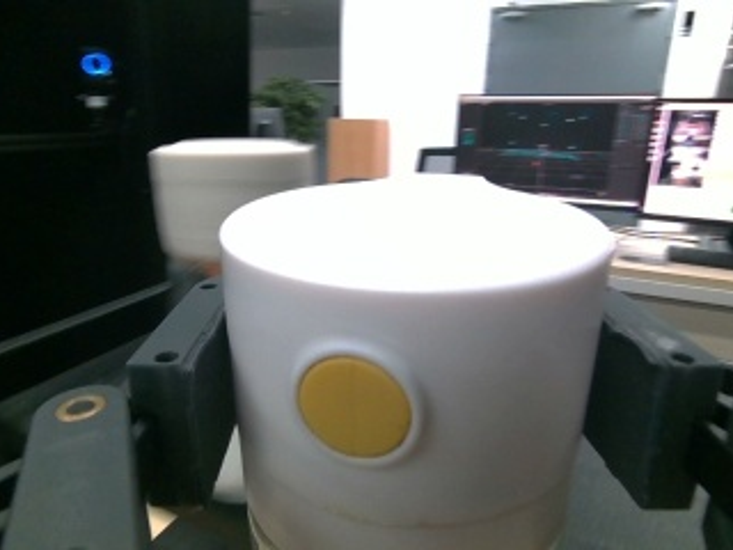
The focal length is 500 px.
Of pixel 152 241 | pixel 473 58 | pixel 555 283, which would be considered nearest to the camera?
pixel 555 283

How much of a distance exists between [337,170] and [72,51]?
2.895 metres

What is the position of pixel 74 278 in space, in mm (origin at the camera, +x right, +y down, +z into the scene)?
(-846, 10, 1418)

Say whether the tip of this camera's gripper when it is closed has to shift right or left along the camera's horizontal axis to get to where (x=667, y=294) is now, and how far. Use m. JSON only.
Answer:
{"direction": "right", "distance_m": 0.778}

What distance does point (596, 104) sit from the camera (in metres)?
1.519

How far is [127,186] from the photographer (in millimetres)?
1529

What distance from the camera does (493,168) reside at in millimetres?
1710

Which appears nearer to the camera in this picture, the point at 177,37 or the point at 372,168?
the point at 177,37

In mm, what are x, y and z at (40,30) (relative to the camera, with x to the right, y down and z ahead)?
(-844, -631, 1258)

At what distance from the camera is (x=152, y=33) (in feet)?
4.633

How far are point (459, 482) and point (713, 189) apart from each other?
1.706m

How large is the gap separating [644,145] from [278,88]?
3675mm

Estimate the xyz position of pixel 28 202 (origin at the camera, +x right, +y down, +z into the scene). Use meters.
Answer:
(-0.873, -0.186, 1.259)

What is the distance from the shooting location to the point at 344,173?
412.4cm

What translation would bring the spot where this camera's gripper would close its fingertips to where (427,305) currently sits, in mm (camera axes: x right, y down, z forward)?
(1, -3, -54)

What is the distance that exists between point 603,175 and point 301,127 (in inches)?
135.36

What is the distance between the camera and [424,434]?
64mm

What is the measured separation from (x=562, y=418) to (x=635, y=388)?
0.047ft

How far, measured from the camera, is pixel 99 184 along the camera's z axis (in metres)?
1.441

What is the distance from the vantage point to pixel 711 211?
1453mm

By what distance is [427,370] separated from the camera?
0.061 metres

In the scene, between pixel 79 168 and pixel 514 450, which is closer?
pixel 514 450

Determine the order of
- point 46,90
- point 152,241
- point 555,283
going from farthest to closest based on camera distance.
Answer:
1. point 152,241
2. point 46,90
3. point 555,283

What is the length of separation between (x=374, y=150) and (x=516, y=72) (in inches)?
46.73

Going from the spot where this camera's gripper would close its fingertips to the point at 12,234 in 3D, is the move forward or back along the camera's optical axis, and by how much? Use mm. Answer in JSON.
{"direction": "forward", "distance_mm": 1123}

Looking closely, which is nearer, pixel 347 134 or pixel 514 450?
pixel 514 450

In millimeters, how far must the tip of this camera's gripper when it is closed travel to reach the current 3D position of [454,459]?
51
